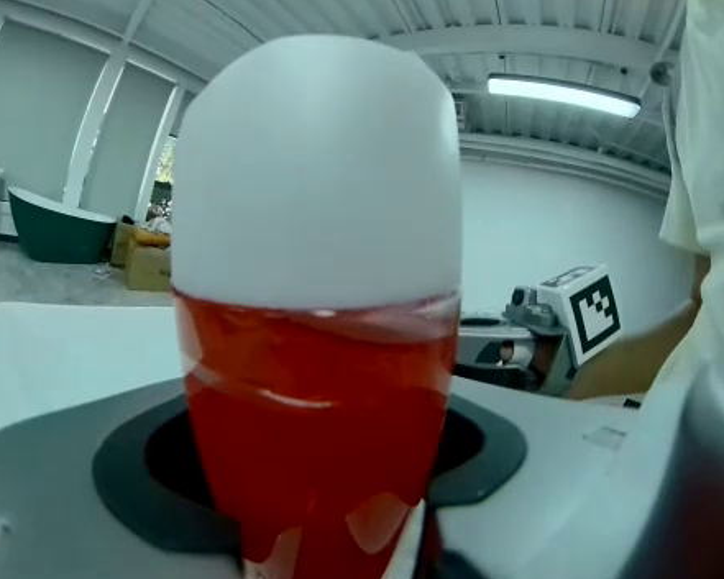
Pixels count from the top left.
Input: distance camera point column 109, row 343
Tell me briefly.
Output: Seen from the camera, point column 109, row 343 lies at a depth of 0.56 m.
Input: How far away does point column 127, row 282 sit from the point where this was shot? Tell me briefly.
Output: From the viewpoint of this photo, point column 127, row 282 is 1.75 m away.
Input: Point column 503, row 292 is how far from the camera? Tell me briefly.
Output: The camera is separated from point column 503, row 292 by 2.81 m.
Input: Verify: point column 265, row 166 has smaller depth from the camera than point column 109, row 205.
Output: yes
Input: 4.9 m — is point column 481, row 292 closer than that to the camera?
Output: yes
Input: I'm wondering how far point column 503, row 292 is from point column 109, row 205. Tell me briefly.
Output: The distance from point column 109, row 205 to point column 503, row 292 is 5.00 m.
